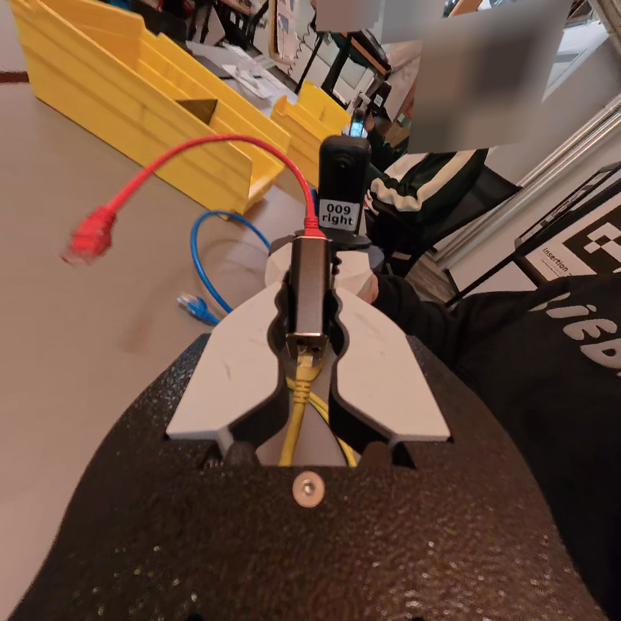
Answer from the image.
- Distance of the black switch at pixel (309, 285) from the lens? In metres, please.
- It's 0.130 metres away.
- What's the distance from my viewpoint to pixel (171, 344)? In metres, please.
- That's 0.235 metres.
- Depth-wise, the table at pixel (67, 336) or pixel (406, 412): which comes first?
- pixel (406, 412)
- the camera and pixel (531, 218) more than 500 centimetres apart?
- no
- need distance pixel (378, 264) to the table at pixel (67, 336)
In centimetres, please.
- About 24.2 centimetres apart.
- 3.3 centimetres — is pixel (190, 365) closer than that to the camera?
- no
